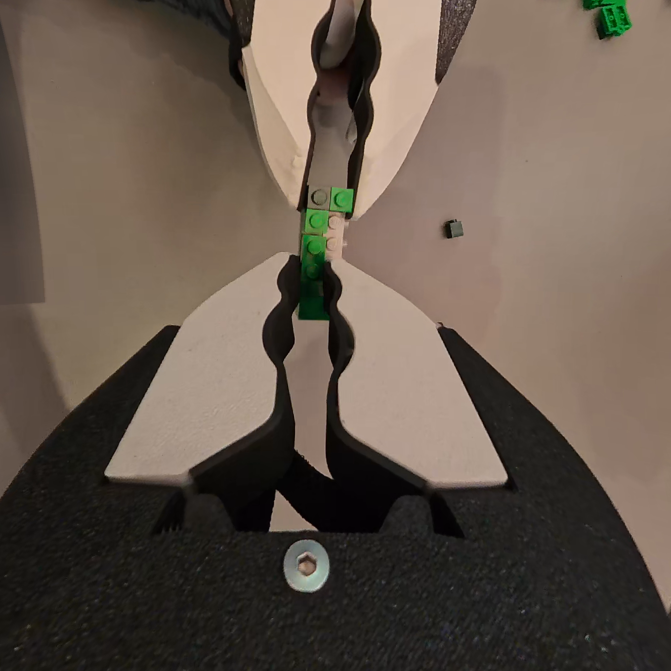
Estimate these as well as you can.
What margin of depth does point (431, 309) have over point (139, 454)?
20.7 centimeters.

Depth estimate for the dark brick seen at (454, 228), please.
25.5 centimeters.

I want to know how far point (139, 454) is from the dark brick seen at (454, 228).
23.5 centimeters.

Tell me if the green plate seen at (311, 296) is nearer to the camera than 7 centimeters. Write 1 for yes and 0 for no.
0

camera to point (587, 435) distance pls
30.0 centimeters.

What's the range from the camera to point (196, 459)?
6.7 centimeters.

